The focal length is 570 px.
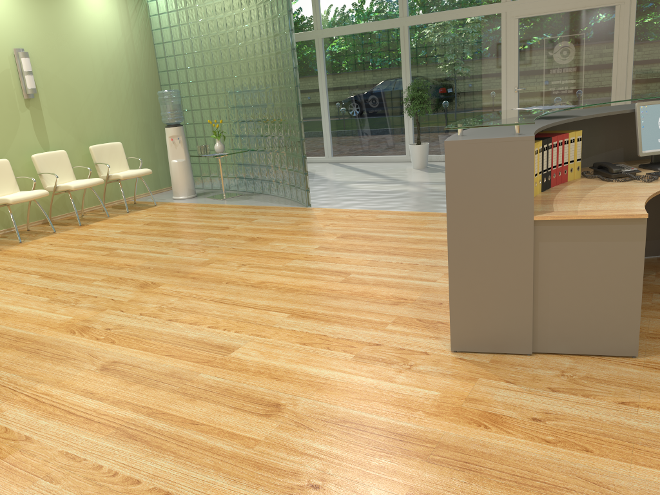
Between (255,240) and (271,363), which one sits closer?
(271,363)

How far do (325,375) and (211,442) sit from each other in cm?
68

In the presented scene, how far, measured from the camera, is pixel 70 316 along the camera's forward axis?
12.9ft

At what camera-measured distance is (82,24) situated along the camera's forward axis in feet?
24.9

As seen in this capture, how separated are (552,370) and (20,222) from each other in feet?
21.6

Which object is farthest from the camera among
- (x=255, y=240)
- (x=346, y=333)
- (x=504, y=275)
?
(x=255, y=240)

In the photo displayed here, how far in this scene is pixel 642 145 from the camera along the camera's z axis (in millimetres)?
3446

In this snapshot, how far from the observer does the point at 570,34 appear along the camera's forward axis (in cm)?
813

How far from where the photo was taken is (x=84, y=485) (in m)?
2.15

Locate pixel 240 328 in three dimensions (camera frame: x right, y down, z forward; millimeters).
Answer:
(-547, 492, 3476)

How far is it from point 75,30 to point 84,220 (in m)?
2.52

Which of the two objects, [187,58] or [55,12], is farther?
[187,58]

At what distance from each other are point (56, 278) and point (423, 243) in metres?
3.14

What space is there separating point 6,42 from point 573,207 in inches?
267

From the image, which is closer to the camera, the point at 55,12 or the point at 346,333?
the point at 346,333

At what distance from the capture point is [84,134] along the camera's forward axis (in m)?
7.72

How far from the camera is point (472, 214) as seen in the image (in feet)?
8.88

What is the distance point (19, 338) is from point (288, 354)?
71.8 inches

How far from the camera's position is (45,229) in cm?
690

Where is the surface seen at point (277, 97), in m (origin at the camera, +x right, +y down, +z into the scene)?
(-0.65, -1.86, 7.10)

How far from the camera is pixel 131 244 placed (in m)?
5.79

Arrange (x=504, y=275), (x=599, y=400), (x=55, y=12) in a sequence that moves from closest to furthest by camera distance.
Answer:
1. (x=599, y=400)
2. (x=504, y=275)
3. (x=55, y=12)

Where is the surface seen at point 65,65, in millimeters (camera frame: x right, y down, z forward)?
(-3433, -2363, 7417)
